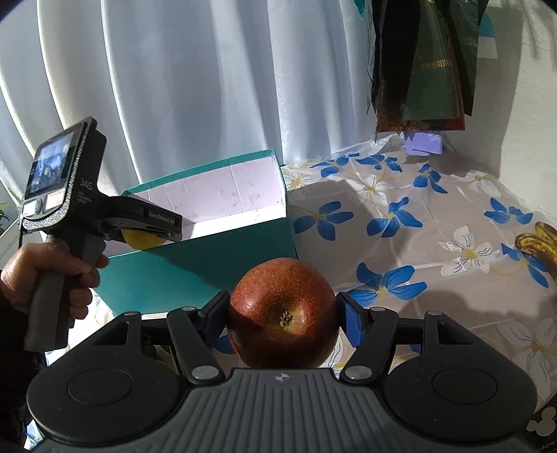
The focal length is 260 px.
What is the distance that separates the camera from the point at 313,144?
584 millimetres

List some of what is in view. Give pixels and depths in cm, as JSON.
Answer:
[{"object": "apple", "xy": [283, 313], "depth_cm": 10.8}]

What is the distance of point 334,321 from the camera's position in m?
0.114

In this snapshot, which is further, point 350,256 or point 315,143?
point 315,143

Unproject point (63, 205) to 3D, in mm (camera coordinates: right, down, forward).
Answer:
(-145, -19, 126)

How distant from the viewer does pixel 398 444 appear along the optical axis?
3.2 centimetres

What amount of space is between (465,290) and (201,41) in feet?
2.014

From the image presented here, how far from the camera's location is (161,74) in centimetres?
41.0

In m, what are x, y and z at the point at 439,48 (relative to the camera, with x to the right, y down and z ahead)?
(0.214, -0.253, 0.235)

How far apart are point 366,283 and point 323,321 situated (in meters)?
0.209

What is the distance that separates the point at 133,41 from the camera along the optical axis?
1.113 feet

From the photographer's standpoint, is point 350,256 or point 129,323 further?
point 350,256

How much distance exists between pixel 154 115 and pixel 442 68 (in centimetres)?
52.7

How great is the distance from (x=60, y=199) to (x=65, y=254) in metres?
0.041

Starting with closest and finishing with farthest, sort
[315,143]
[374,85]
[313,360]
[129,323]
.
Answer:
[129,323], [313,360], [374,85], [315,143]

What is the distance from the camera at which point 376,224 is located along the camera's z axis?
14.99 inches

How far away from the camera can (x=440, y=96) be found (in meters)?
0.278

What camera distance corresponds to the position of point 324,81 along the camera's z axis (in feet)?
1.596
